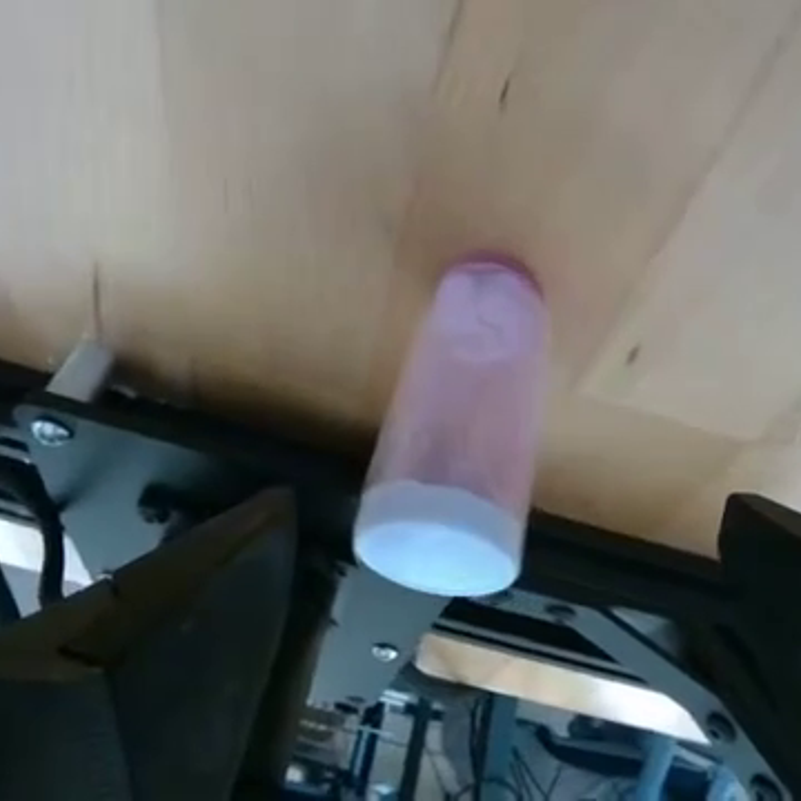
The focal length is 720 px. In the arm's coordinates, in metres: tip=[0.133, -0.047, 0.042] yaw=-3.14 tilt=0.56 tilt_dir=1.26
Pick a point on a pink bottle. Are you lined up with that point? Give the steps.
Pink bottle: pixel (455, 428)
Spot straight below the gripper: (516, 479)
Gap right in the picture ≈ -0.012 m
Gap up in the picture ≈ 0.002 m
Picture right, in the arm's axes = (cos(yaw), sin(yaw)) = (cos(-3.14), sin(-3.14)) = (-1.000, -0.002)
Picture up, in the arm's axes = (-sin(yaw), cos(yaw)) = (0.002, -1.000)
Move = gap right × picture right + gap up × picture up = -0.012 × (-1.000, -0.002) + 0.002 × (0.002, -1.000) = (0.012, -0.002) m
New position = tip + move = (0.133, -0.047) + (0.012, -0.002) = (0.145, -0.049) m
Length of the move = √(0.012² + (-0.002)²) = 0.012 m
Lined up (within 0.02 m)? 0.012 < 0.02, so yes
